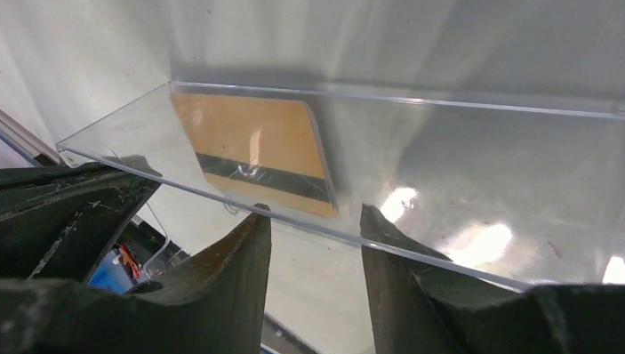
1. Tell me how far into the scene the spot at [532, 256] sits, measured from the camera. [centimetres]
13.5 cm
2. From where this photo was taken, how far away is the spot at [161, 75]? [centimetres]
19.7 cm
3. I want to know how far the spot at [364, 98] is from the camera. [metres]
0.134 m
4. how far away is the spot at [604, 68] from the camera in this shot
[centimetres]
8.9 cm
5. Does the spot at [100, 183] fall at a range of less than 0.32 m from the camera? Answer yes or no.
Yes
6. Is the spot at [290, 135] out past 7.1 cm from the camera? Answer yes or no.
Yes
